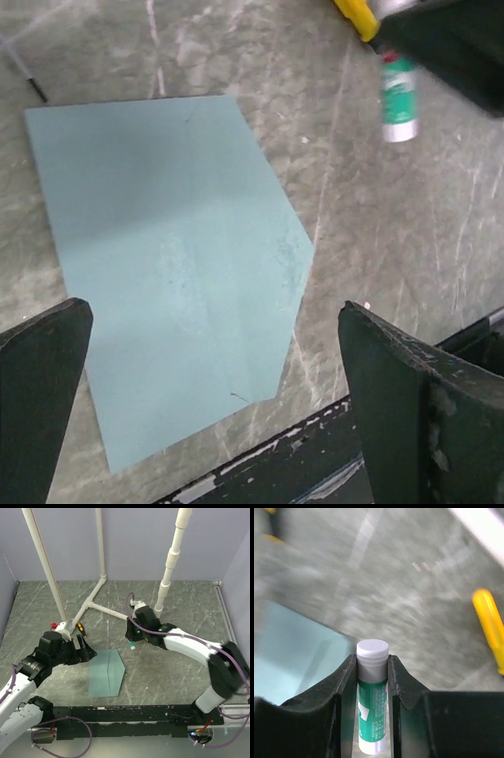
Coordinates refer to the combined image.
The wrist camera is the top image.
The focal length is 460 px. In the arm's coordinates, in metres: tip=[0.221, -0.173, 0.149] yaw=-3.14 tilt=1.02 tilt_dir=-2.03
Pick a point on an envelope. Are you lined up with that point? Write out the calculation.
Envelope: pixel (170, 262)
Where the gripper would land if it went straight down: (80, 279)
Offset right in the image: about 0.056 m
Offset up in the image: about 0.009 m
Image right, in the arm's axes = (cos(yaw), sin(yaw)) = (cos(-3.14), sin(-3.14)) = (-1.000, -0.002)
Image up, in the arm's axes = (-sin(yaw), cos(yaw)) = (0.002, -1.000)
Move = offset right * image right + offset up * image up = 0.056 * (-1.000, -0.002) + 0.009 * (0.002, -1.000) = (-0.056, -0.009) m
New position = tip + move = (0.221, -0.173) + (-0.056, -0.009) = (0.165, -0.182) m
Distance to move = sqrt((-0.056)^2 + (-0.009)^2) = 0.057 m
Lined up (within 0.02 m)? 0.057 >= 0.02, so no
